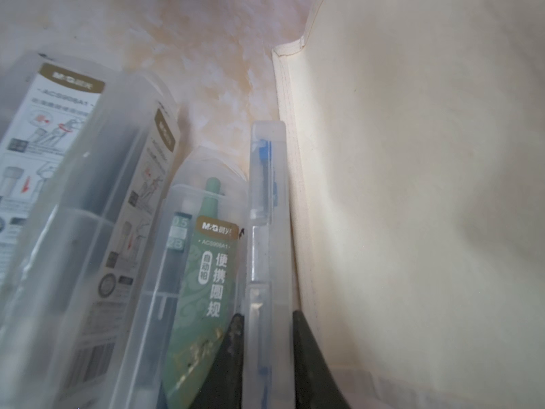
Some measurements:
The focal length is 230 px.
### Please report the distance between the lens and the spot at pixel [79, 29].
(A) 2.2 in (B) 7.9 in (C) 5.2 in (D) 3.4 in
C

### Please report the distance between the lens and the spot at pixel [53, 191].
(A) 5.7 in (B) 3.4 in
B

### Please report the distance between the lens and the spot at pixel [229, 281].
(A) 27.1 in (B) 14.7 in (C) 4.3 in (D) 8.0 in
C

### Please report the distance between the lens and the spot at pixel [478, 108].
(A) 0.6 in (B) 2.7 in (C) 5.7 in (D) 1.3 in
B

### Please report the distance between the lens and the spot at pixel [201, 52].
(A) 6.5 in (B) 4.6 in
A

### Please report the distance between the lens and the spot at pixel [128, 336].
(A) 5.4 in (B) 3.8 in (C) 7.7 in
B

